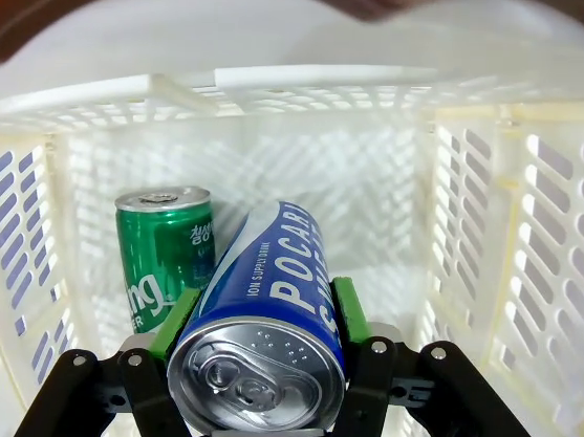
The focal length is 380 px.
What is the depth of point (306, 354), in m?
0.099
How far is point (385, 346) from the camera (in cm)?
10.2
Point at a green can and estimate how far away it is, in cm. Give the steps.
Location: (166, 254)
Opposite edges: (123, 264), (214, 252)
Apparent size = sqrt((214 - 123)^2 + (264 - 252)^2) = 92 px
Real size: about 4.8 cm
Distance = focal length * real size / apparent size = 380 * 4.8 / 92 = 19.8 cm
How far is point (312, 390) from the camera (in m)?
0.101
